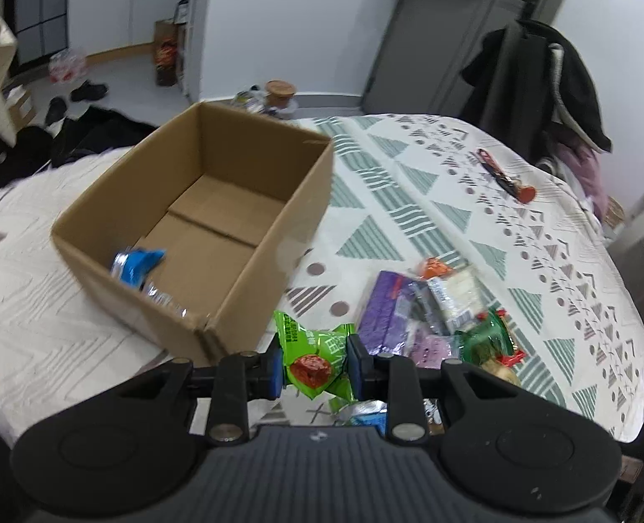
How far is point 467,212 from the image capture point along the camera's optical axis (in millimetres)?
420

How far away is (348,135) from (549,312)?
1.307ft

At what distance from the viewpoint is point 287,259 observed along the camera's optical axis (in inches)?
9.07

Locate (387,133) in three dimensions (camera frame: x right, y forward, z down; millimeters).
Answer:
(115, 505, -224)

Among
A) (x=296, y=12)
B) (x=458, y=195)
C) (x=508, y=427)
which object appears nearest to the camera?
(x=508, y=427)

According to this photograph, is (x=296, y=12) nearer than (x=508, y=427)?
No

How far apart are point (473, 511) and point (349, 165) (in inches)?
16.74

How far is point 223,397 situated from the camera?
0.236 ft

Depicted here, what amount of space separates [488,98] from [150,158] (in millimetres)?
796

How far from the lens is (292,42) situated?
1.13 meters

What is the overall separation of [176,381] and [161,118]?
1434 mm

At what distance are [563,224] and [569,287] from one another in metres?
0.19

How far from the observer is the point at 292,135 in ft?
0.87

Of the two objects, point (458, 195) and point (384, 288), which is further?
point (458, 195)

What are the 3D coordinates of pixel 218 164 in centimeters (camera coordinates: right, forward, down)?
(-11.3, 31.8, -10.7)

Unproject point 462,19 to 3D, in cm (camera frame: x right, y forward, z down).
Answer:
(59.6, 91.7, -103.0)

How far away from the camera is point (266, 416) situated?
0.20 metres

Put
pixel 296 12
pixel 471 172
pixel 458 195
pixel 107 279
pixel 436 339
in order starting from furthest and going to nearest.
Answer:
pixel 296 12
pixel 471 172
pixel 458 195
pixel 436 339
pixel 107 279

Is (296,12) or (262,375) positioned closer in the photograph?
(262,375)

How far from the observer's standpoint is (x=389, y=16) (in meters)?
1.19

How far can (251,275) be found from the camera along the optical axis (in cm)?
17.1

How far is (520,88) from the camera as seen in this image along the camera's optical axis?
55.5cm

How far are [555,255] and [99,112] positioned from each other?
1.22 meters
